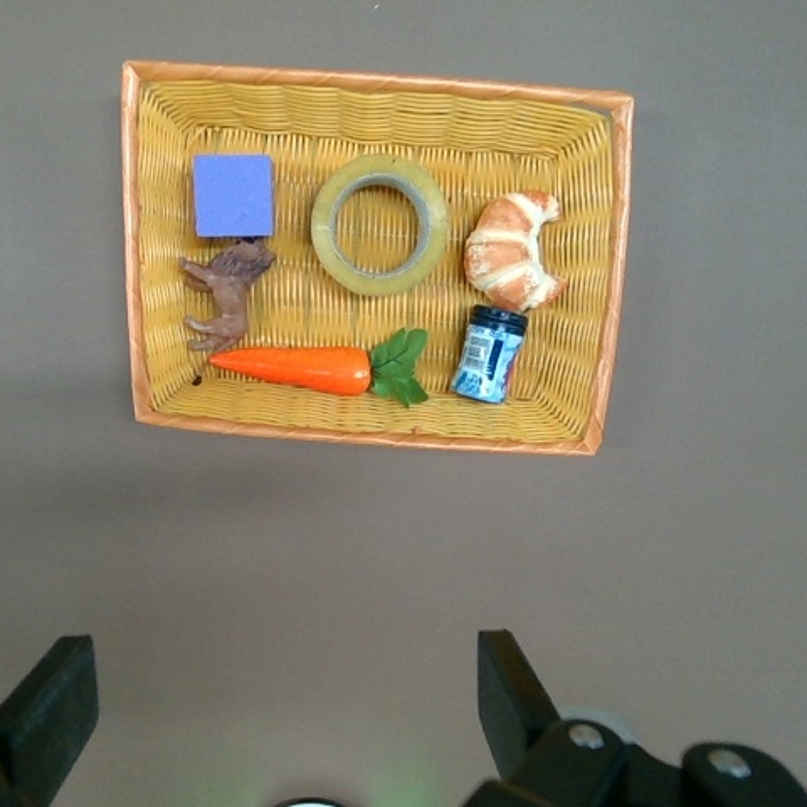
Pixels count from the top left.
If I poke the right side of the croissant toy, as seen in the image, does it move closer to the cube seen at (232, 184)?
yes

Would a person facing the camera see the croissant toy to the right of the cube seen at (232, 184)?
no

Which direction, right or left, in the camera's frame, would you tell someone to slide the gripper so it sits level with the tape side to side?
right

